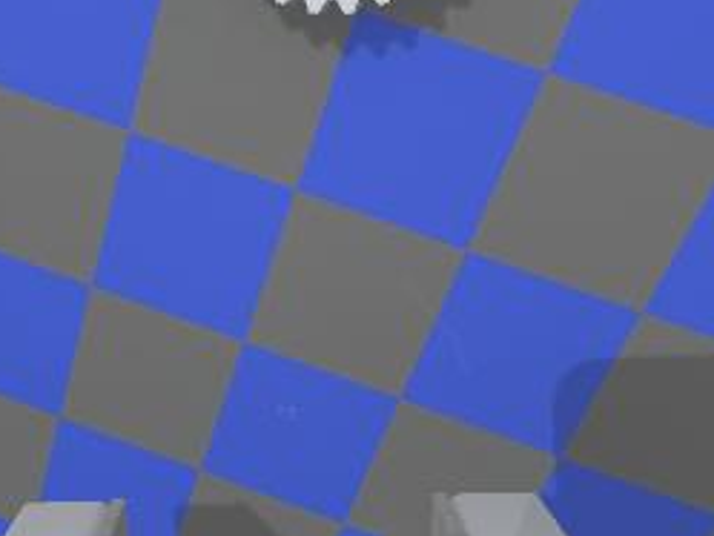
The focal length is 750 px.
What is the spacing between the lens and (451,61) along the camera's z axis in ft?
0.319

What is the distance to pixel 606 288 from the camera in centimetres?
10.6

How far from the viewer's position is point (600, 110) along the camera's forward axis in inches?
3.88

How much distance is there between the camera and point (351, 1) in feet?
0.285

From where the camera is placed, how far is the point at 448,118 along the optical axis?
100mm

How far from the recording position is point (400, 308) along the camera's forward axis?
10.9 cm

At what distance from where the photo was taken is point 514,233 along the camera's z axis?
104mm
